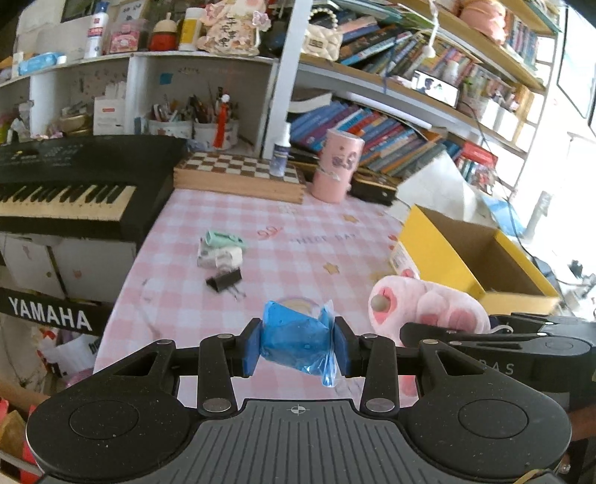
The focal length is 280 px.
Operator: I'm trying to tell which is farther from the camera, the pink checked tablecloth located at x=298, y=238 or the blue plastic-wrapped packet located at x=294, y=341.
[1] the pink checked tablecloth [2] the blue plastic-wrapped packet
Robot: 1
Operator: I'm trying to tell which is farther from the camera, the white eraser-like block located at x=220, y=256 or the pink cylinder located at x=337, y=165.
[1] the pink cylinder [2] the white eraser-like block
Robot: 1
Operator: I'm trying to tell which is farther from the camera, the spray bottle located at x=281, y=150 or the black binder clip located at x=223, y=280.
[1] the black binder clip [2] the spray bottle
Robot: 2
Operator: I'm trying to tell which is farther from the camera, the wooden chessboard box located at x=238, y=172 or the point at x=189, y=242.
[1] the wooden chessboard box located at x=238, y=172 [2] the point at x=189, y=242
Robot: 1
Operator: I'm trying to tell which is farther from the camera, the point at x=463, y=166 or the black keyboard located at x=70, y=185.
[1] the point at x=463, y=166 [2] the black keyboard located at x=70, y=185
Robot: 1
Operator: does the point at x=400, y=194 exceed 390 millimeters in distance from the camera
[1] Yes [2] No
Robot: 1
